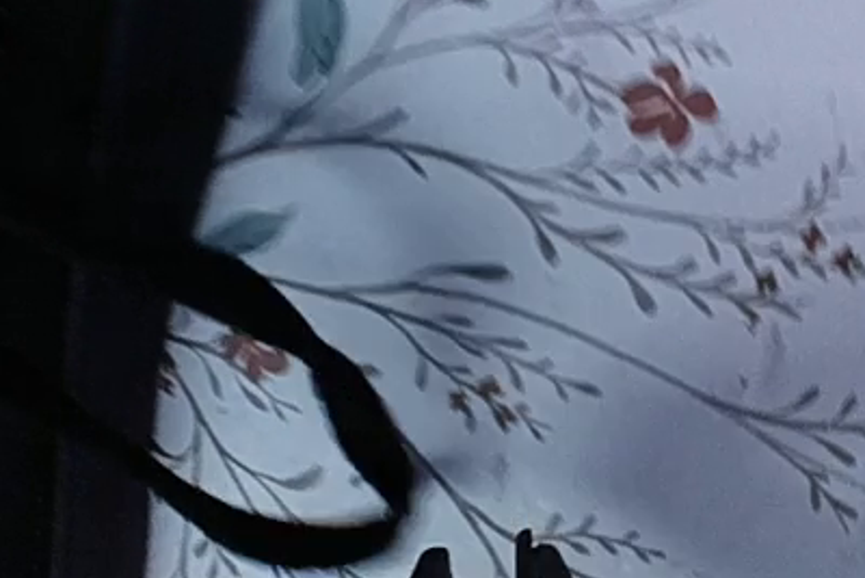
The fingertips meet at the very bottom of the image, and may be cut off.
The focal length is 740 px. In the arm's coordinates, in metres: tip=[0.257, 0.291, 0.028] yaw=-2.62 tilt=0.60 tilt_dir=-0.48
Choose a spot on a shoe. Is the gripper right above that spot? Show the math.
Shoe: pixel (35, 92)
Spot straight below the gripper: (539, 512)
Gap right in the image ≈ -0.080 m
Gap up in the image ≈ 0.074 m
Image right, in the arm's axes = (cos(yaw), sin(yaw)) = (cos(-2.62), sin(-2.62)) = (-0.867, -0.498)
Image up, in the arm's axes = (-sin(yaw), cos(yaw)) = (0.498, -0.867)
Move = gap right × image right + gap up × image up = -0.080 × (-0.867, -0.498) + 0.074 × (0.498, -0.867) = (0.106, -0.024) m
Target = tip + move = (0.257, 0.291) + (0.106, -0.024) = (0.363, 0.267) m
Distance to move = √(0.106² + (-0.024)²) = 0.109 m
Lined up (within 0.02 m)? 0.109 ≥ 0.02, so no
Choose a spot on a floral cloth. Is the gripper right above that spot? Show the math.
Floral cloth: pixel (699, 124)
Spot straight below the gripper: (539, 512)
Gap right in the image ≈ 0.027 m
Gap up in the image ≈ 0.064 m
Image right, in the arm's axes = (cos(yaw), sin(yaw)) = (cos(-2.62), sin(-2.62)) = (-0.867, -0.498)
Image up, in the arm's axes = (-sin(yaw), cos(yaw)) = (0.498, -0.867)
Move = gap right × image right + gap up × image up = 0.027 × (-0.867, -0.498) + 0.064 × (0.498, -0.867) = (0.008, -0.069) m
Target = tip + move = (0.257, 0.291) + (0.008, -0.069) = (0.265, 0.222) m
Distance to move = √(0.008² + (-0.069)²) = 0.069 m
Lined up (within 0.02 m)? 0.069 ≥ 0.02, so no
